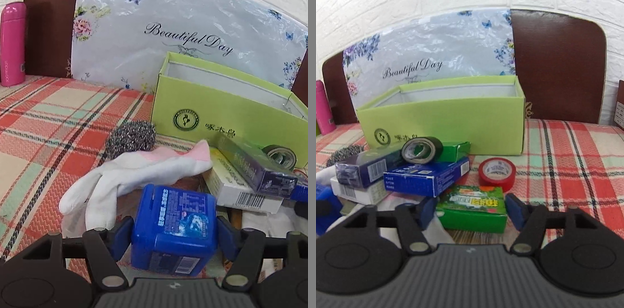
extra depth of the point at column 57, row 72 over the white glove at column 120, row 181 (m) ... 0.268
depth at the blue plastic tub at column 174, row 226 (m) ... 0.125
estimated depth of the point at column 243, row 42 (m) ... 0.343
